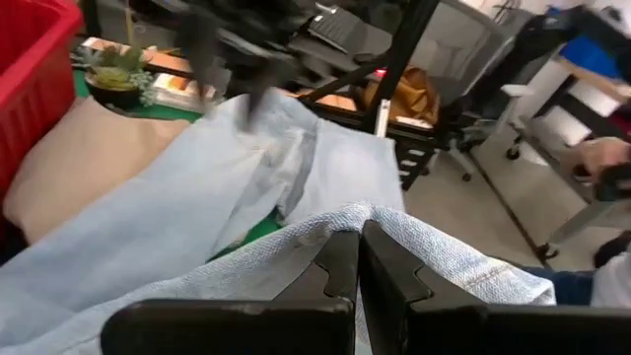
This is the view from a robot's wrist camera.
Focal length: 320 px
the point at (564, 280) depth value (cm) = 83
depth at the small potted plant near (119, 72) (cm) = 63
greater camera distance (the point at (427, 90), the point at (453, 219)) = point at (453, 219)
